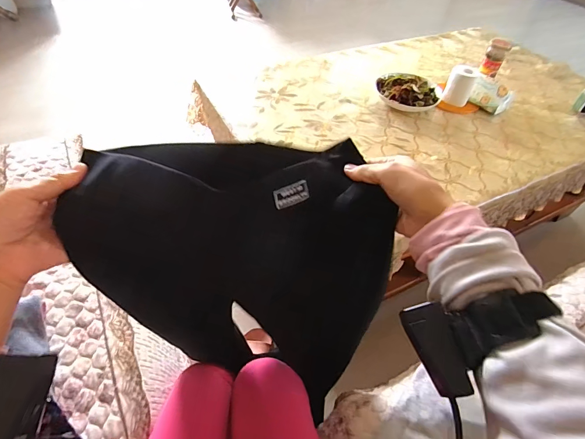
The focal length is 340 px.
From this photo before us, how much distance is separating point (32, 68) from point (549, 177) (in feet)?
9.377

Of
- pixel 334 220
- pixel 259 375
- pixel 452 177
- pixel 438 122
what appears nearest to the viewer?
pixel 259 375

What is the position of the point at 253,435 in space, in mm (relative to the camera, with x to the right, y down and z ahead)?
(-52, 287, 457)

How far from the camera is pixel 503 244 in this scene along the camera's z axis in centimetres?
26.5

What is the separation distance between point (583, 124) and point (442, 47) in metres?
0.596

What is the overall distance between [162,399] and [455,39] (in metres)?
1.670

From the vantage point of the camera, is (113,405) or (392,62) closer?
(113,405)

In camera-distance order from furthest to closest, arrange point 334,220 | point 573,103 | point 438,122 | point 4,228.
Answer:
point 573,103, point 438,122, point 334,220, point 4,228

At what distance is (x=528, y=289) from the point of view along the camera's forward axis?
0.250m

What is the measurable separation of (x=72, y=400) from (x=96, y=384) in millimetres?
35

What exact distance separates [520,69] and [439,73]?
1.057ft

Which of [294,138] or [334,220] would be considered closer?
[334,220]

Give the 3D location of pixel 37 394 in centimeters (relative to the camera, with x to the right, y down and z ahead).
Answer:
(-17.6, 12.1, 23.8)

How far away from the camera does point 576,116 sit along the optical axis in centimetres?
109.0

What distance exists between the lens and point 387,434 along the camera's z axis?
47.0cm

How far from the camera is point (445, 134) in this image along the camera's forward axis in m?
0.970

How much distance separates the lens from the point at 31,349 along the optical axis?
0.516m

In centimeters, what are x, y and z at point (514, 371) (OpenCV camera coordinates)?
(14.6, 10.0, 22.4)

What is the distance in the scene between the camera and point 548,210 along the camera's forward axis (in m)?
1.224

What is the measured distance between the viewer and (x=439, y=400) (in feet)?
1.615

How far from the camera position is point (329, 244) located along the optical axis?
1.967 ft

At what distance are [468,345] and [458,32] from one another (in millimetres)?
1665

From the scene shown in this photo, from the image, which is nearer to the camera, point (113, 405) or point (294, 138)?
point (113, 405)
